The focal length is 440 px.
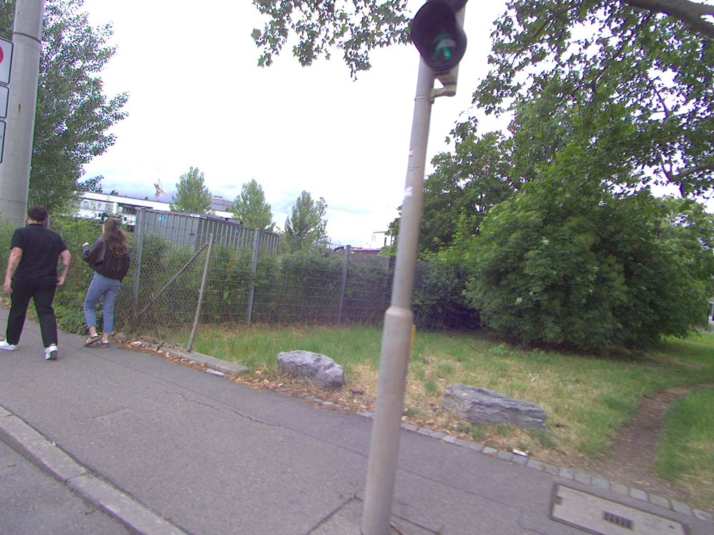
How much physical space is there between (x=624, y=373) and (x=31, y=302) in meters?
9.87

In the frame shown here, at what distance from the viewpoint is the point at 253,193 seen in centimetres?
5337

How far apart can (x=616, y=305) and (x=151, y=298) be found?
34.9ft

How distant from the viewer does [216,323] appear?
8.17 m

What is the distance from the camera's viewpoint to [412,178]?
2416mm

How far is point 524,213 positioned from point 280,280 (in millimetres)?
6288

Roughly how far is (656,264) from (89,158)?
17.8 metres

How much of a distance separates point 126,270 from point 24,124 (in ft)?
24.4

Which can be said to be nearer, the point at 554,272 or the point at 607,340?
the point at 554,272

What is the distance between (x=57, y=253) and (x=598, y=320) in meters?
10.7

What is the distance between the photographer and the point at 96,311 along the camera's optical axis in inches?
224

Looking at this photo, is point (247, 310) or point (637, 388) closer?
point (637, 388)

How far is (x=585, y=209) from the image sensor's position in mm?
12688

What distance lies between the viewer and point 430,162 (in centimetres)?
235

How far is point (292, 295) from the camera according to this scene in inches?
394

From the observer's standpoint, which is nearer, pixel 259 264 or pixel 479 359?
pixel 479 359

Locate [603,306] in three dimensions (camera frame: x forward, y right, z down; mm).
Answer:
(10512, 5810, 887)

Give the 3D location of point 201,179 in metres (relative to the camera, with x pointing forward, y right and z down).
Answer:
(50.28, -17.85, -9.65)

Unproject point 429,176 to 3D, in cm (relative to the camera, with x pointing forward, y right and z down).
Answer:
(247, 40, -49)

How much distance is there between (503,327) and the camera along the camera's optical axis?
1138cm

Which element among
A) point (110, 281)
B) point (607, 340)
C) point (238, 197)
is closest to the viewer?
point (110, 281)

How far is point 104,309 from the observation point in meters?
5.72

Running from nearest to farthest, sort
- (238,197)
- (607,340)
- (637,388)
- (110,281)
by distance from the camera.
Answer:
(110,281), (637,388), (607,340), (238,197)
